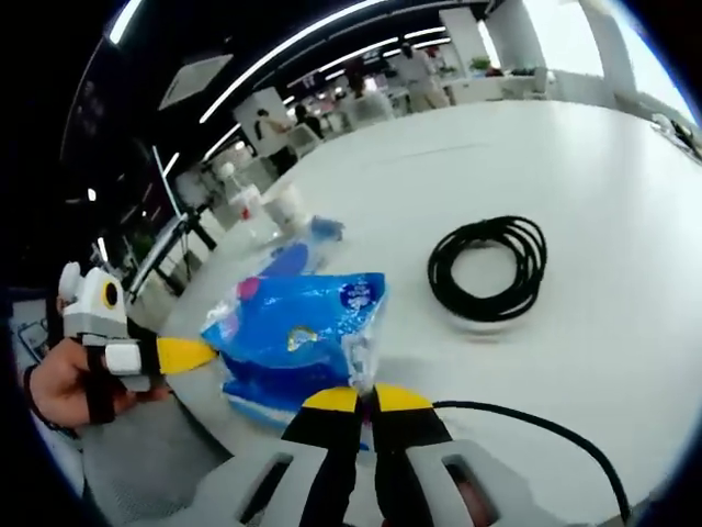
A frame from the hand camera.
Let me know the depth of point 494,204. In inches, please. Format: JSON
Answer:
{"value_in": 9.6}
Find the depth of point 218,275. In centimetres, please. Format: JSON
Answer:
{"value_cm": 44.8}
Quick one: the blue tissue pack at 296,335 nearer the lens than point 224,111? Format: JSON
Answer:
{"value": true}
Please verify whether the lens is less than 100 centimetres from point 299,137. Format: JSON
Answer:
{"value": false}
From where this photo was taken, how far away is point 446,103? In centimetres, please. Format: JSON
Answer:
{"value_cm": 204.9}
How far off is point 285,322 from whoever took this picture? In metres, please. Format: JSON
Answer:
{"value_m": 0.134}
